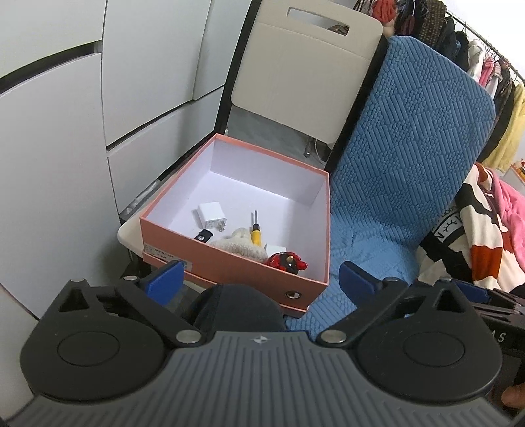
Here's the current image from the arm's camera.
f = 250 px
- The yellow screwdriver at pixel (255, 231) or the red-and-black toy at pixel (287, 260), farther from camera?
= yellow screwdriver
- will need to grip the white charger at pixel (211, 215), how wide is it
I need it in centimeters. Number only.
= 5.4
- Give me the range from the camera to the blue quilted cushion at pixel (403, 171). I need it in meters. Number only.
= 0.549
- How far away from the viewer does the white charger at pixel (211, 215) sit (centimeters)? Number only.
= 52.5
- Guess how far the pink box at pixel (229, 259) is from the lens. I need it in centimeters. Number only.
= 35.5
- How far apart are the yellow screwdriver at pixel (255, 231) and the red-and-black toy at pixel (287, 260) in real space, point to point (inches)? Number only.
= 5.4
